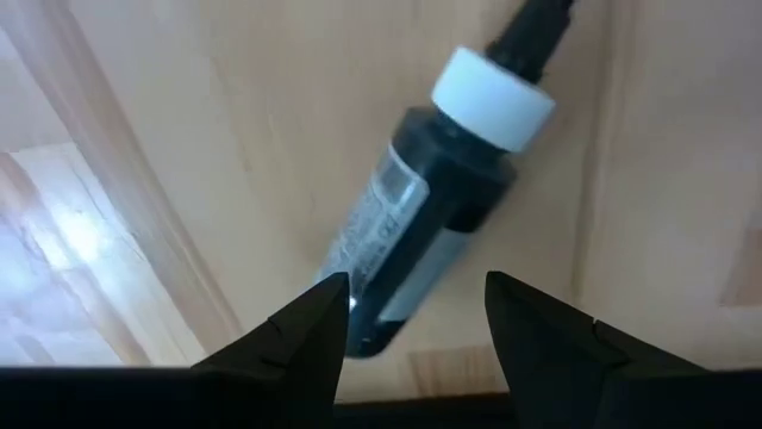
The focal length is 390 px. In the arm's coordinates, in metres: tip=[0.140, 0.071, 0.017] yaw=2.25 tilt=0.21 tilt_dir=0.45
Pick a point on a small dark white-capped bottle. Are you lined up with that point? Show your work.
Small dark white-capped bottle: pixel (435, 215)
Going straight down, the gripper lands at: (420, 285)
Error right in the image: about 0.002 m
Error up in the image: about 0.025 m
Image right, in the arm's axes = (cos(yaw), sin(yaw)) = (cos(2.25), sin(2.25)) = (-0.628, 0.778)
Image up, in the arm's axes = (-sin(yaw), cos(yaw)) = (-0.778, -0.628)
Move = error right * image right + error up * image up = 0.002 * (-0.628, 0.778) + 0.025 * (-0.778, -0.628) = (-0.021, -0.014) m
New position = tip + move = (0.140, 0.071) + (-0.021, -0.014) = (0.119, 0.057) m
Distance to move = sqrt((-0.021)^2 + (-0.014)^2) = 0.025 m
Lined up (within 0.02 m)? 0.025 >= 0.02, so no
